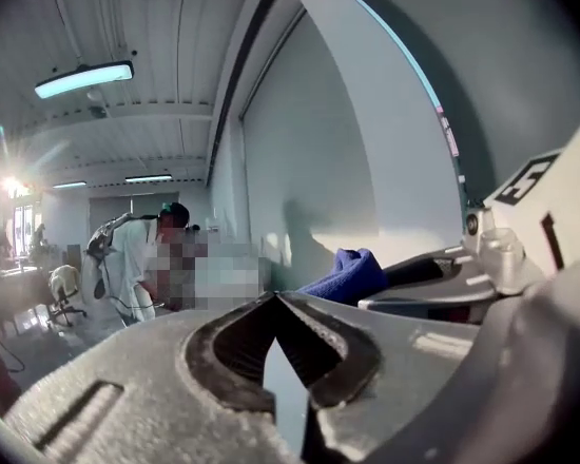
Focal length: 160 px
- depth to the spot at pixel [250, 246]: 1.8 metres
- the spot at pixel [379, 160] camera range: 0.4 metres
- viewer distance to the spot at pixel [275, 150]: 1.1 metres
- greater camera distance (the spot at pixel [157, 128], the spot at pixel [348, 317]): the spot at pixel [157, 128]
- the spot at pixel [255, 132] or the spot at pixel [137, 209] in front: the spot at pixel [255, 132]
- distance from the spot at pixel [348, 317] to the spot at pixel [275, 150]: 1.3 metres
